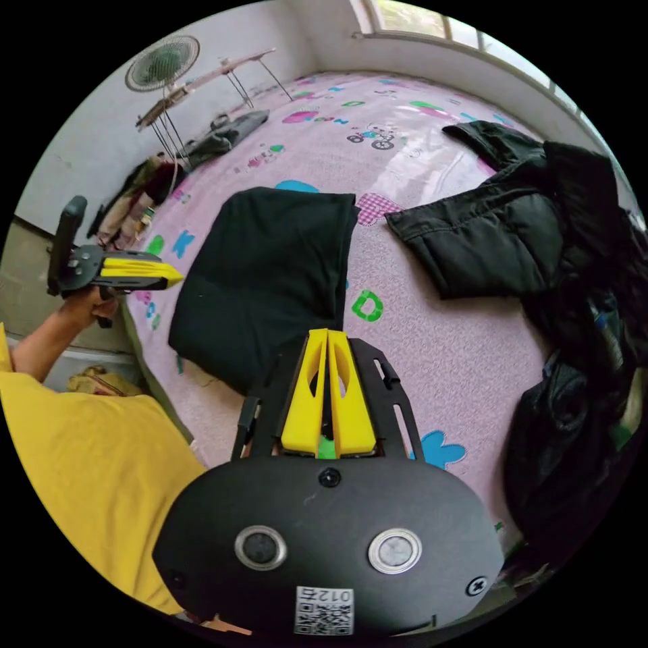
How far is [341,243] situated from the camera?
0.662 ft

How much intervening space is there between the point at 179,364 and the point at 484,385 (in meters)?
0.454

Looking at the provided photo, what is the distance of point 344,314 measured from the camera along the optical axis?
0.217 meters

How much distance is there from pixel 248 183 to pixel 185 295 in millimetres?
274

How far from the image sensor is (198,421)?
242mm

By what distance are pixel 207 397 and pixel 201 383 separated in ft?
0.080

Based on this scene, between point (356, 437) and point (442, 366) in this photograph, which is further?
point (442, 366)

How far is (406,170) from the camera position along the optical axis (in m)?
0.242

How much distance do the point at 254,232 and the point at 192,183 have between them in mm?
473

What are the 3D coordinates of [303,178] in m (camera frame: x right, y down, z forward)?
(-0.041, -0.277, 0.280)

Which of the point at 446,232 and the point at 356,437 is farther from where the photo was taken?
the point at 446,232

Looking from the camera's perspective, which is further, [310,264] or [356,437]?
[310,264]

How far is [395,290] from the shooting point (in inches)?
8.35

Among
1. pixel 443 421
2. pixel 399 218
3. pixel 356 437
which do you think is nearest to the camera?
pixel 356 437

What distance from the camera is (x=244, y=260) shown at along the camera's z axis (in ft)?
0.738

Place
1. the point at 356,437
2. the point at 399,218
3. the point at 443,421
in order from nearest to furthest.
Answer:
the point at 356,437 → the point at 443,421 → the point at 399,218

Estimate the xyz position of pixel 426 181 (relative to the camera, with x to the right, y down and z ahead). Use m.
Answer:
(0.168, -0.248, 0.231)

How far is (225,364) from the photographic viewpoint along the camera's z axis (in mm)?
207

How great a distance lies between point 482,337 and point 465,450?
14.0 cm

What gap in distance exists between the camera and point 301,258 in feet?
0.690

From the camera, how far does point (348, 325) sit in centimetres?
21.5

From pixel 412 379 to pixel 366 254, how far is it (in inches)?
6.32

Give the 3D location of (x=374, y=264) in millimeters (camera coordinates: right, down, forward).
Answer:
(61, -81, 222)
